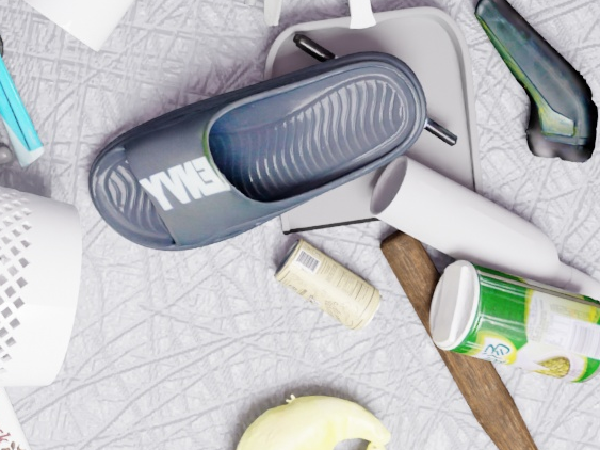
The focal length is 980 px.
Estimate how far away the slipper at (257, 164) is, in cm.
72.5
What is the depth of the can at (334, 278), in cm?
76.9
